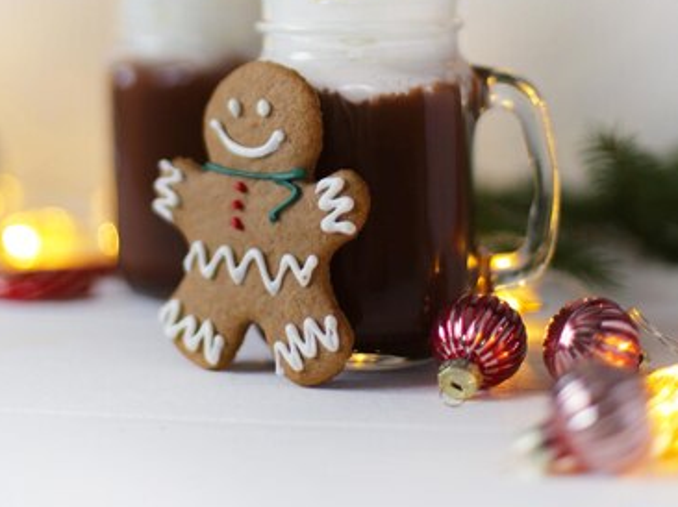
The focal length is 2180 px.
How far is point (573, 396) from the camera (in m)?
0.611
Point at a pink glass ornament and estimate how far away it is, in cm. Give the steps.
Position in the image: (599, 419)
Edge pixels: (591, 470), (606, 365)
Size in pixels = √((606 − 591)² + (470 − 365)²) = 106 px
Physical size ≈ 3.0 cm
Depth = focal length × physical size ÷ size in pixels = 2180 × 3.0 ÷ 106 = 61.7 cm
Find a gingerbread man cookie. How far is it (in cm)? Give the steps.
Position in the image: (262, 228)
Edge pixels: (258, 61), (280, 372)
Size in pixels = √((280 − 258)² + (372 − 61)²) = 312 px
Physical size ≈ 9.9 cm
Depth = focal length × physical size ÷ size in pixels = 2180 × 9.9 ÷ 312 = 69.2 cm
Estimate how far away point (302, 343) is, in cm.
67.9
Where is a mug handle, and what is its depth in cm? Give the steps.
Position in the image: (543, 180)
Edge pixels: (517, 76), (528, 280)
Size in pixels = √((528 − 517)² + (280 − 76)²) = 204 px
Physical size ≈ 7.0 cm
Depth = focal length × physical size ÷ size in pixels = 2180 × 7.0 ÷ 204 = 74.8 cm
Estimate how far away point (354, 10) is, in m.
0.698
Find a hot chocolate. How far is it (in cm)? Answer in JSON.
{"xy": [399, 119], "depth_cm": 69.4}
